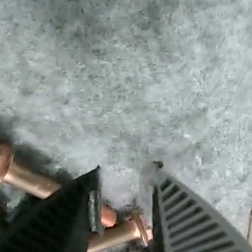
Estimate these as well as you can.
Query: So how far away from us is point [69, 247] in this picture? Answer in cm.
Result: About 10.1 centimeters.
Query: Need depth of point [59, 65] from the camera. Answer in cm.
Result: Roughly 15.2 centimeters.
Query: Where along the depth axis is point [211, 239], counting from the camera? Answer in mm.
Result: Close to 93 millimeters.
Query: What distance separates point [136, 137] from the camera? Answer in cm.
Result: I'd estimate 18.0 centimeters.
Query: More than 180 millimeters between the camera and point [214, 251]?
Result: No
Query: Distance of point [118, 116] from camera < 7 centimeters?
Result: No
